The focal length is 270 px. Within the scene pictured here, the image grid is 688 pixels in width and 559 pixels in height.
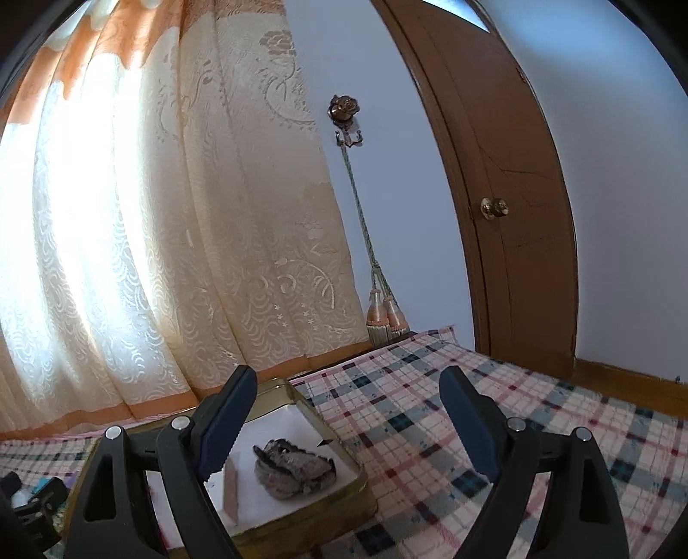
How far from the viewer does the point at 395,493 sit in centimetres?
16.4

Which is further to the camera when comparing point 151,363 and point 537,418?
point 151,363

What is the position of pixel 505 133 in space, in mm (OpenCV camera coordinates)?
(537, -555, 654)

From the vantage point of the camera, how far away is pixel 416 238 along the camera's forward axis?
21.19 inches

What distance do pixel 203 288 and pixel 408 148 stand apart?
0.500 metres

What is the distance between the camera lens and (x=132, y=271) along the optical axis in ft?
0.943

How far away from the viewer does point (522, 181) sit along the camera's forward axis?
2.275 feet

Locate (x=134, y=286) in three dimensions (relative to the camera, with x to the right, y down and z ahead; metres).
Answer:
(-0.304, -0.014, 0.289)

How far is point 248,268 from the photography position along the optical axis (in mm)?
352

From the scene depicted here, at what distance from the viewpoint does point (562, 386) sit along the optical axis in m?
0.205

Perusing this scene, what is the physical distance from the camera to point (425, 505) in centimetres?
14.4

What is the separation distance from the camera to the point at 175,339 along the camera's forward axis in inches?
13.20

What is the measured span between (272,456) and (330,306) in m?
0.263

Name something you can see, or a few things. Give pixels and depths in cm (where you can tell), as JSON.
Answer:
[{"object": "brown door", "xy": [508, 193], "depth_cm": 66.1}, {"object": "plaid cloth", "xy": [546, 403], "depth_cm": 19.6}, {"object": "stone", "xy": [295, 473], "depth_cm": 16.4}, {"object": "tassel cord", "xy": [382, 313]}]

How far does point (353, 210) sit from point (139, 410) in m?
0.531

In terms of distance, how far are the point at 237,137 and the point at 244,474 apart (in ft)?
1.374

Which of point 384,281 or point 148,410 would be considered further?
point 384,281

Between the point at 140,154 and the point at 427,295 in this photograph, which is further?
the point at 427,295
